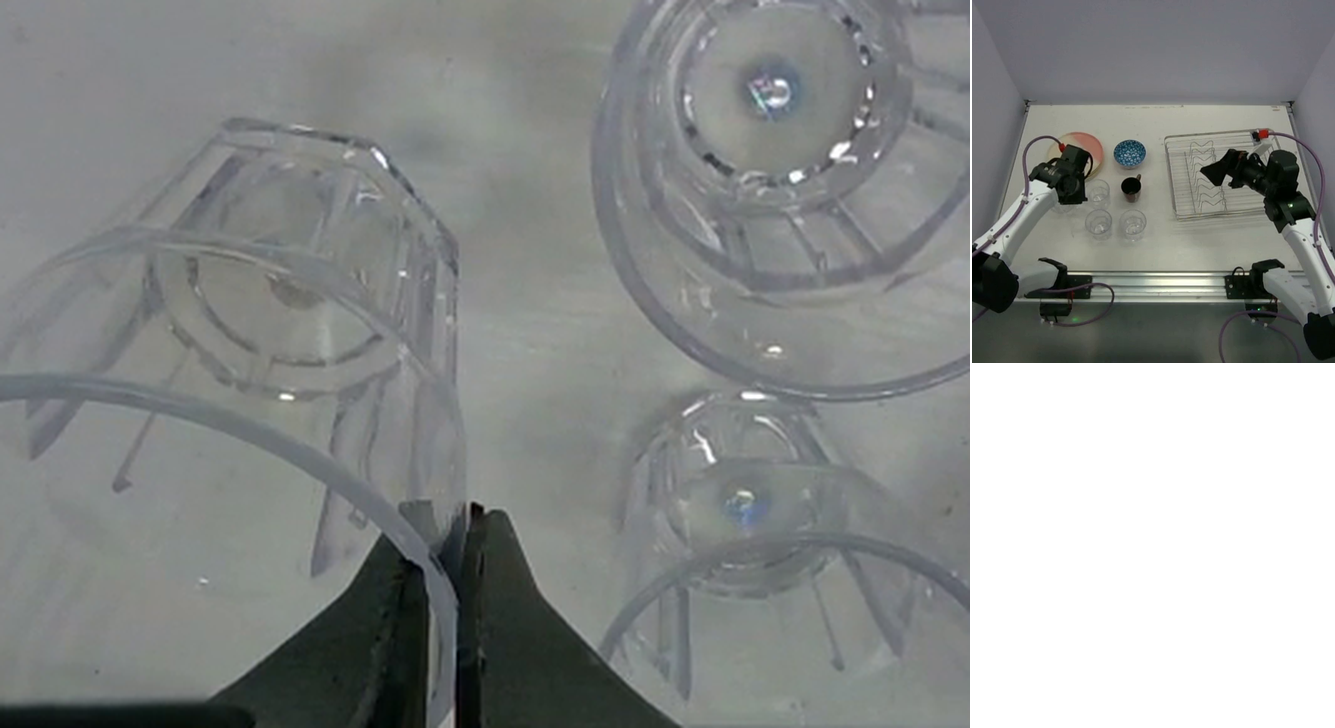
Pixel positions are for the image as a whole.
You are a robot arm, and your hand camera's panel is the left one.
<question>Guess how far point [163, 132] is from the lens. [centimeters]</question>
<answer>25.6cm</answer>
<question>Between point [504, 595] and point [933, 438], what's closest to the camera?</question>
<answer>point [504, 595]</answer>
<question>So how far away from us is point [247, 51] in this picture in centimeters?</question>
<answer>24.5cm</answer>
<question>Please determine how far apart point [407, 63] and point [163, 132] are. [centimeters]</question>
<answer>6.7cm</answer>
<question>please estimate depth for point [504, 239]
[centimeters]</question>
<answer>25.5cm</answer>
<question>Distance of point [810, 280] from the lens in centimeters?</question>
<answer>24.9cm</answer>
